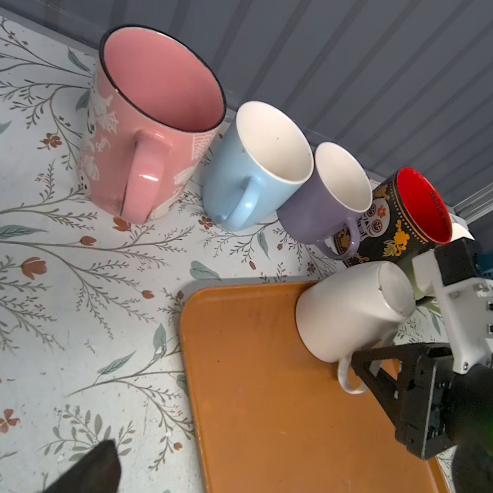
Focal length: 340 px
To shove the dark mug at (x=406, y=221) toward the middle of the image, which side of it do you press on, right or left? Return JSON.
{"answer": "right"}

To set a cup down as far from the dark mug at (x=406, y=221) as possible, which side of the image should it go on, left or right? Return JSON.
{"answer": "left"}

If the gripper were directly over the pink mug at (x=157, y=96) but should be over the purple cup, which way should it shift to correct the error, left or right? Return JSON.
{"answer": "right"}

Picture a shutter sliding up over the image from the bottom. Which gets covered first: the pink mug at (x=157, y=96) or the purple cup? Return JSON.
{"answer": "the purple cup"}

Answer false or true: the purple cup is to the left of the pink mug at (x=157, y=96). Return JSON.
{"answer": "false"}

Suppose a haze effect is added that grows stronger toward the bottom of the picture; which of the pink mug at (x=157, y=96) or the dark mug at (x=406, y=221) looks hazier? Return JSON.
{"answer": "the dark mug"}

